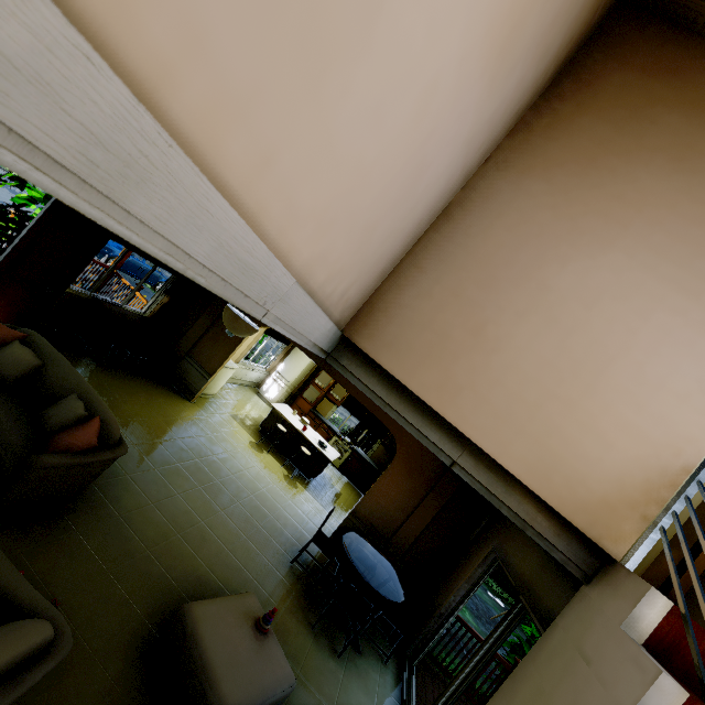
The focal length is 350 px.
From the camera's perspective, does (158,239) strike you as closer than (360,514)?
Yes

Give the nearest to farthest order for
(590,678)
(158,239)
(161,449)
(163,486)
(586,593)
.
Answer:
(158,239) < (590,678) < (586,593) < (163,486) < (161,449)

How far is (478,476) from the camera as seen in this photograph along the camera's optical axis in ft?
6.64

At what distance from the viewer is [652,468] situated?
1.82m

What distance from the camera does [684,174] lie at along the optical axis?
6.66ft

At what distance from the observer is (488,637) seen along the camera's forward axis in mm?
3967

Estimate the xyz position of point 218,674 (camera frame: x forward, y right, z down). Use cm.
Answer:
(273, -104, 250)

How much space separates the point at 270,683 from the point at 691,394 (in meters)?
3.74

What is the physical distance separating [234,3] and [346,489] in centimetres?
1053

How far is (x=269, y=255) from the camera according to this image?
42.5 inches

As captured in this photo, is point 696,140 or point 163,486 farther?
point 163,486

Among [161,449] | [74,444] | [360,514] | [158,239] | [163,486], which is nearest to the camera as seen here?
[158,239]

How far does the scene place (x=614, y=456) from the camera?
1.86 meters

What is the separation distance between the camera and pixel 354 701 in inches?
156

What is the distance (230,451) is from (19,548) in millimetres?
4148

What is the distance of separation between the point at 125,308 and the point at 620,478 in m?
8.08

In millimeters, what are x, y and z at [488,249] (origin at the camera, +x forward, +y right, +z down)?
(2143, 827, -626)

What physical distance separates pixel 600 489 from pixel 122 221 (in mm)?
2308

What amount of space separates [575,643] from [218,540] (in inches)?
166

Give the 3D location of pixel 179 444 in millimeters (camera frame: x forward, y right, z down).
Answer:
(5859, -2884, 1529)

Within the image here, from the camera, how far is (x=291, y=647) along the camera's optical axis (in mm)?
3984

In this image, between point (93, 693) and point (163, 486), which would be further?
point (163, 486)

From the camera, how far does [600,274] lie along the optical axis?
2.02 metres
